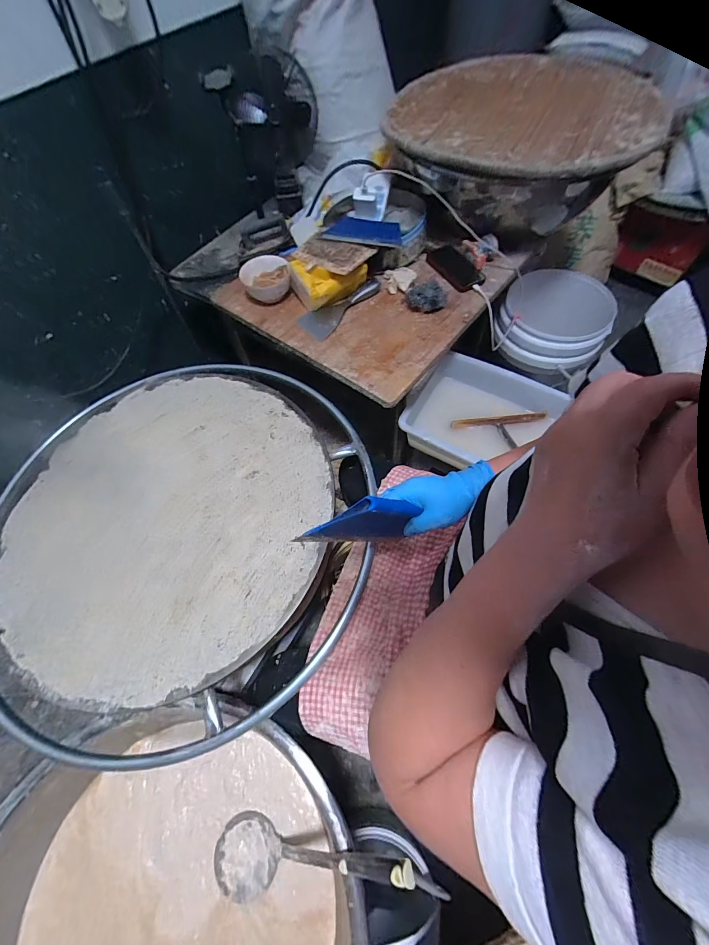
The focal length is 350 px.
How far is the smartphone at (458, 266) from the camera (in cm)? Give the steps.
Edges: (431, 249), (473, 288)
Actual size across the view ≈ 14.1 cm
Apparent size = √((473 - 431)² + (288 - 249)²) = 57 px
Distance from the camera = focal length · actual size / apparent size = 350 · 14.1 / 57 = 86.6 cm
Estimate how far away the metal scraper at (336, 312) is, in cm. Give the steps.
Edges: (300, 326), (380, 284)
Actual size across the view ≈ 21.4 cm
Apparent size = √((380 - 300)² + (326 - 284)²) = 90 px
Distance from the camera = focal length · actual size / apparent size = 350 · 21.4 / 90 = 83.2 cm
